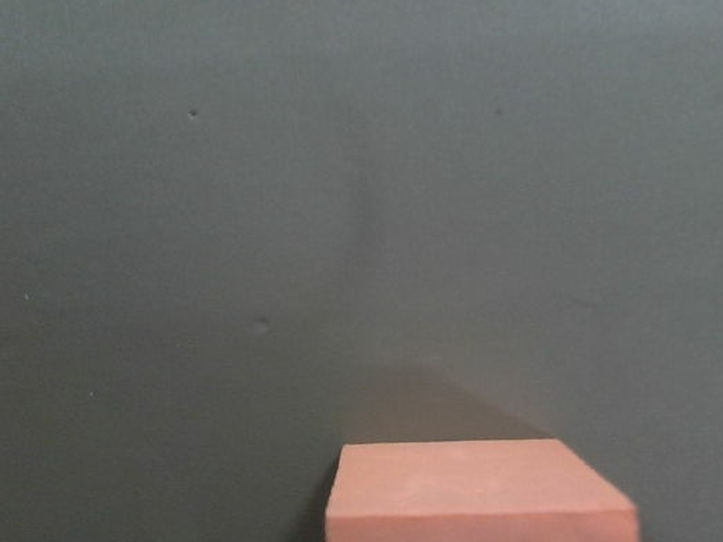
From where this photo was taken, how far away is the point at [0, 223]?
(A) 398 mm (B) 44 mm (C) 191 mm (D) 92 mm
(C) 191 mm
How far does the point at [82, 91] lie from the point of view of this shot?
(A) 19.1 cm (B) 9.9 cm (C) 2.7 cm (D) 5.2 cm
(A) 19.1 cm
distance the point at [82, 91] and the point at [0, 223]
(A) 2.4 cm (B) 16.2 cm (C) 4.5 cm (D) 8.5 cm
(C) 4.5 cm
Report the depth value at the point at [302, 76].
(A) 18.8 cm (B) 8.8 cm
(A) 18.8 cm
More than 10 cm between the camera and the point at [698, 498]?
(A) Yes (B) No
(A) Yes
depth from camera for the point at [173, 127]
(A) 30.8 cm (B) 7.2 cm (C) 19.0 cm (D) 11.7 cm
(C) 19.0 cm
